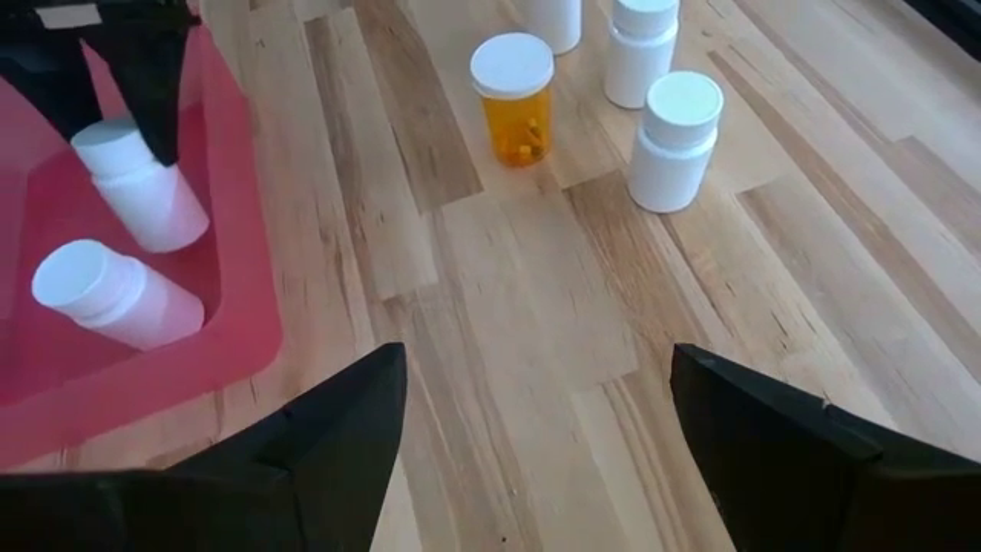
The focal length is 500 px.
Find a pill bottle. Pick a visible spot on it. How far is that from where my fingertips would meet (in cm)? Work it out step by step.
Where the fingertips would meet: at (547, 362), depth ~ 10.9 cm
Pill bottle: at (512, 62), depth ~ 26.7 cm
Ahead = object depth - fingertip depth = 26.7 - 10.9 = 15.8 cm
Right of the fingertips ~ -0.3 cm
Down from the fingertips ~ -13.4 cm
Total distance = sqrt(ahead**2 + right**2 + down**2) = sqrt(15.8**2 + (-0.3)**2 + (-13.4)**2) = 20.7 cm
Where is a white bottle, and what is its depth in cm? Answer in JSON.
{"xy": [682, 108], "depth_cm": 23.4}
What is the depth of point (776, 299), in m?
0.257
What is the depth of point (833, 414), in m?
0.073
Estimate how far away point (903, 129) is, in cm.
29.4
